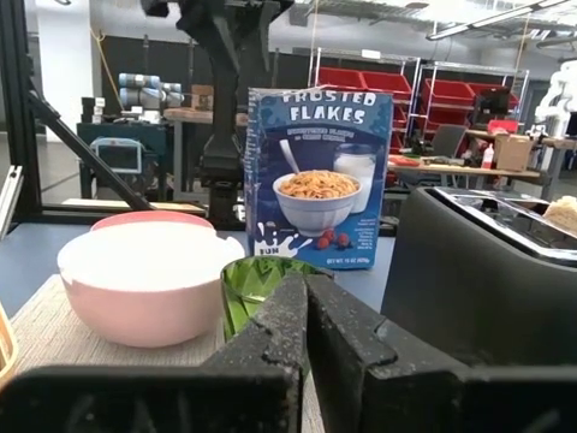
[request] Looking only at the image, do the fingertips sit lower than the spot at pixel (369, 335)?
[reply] No.
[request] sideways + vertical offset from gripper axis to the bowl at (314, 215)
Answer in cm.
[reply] It's 6.0 centimetres right and 13.4 centimetres down.
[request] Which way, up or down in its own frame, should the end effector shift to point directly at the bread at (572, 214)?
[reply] You'd move down.
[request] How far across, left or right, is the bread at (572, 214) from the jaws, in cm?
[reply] Approximately 20.1 centimetres right.
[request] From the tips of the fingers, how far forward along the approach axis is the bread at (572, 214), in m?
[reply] 0.153 metres more.
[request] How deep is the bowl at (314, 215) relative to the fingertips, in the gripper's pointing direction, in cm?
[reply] Roughly 42.2 centimetres.
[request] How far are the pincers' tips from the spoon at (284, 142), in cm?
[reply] Distance is 42.7 centimetres.
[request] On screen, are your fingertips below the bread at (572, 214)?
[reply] Yes.
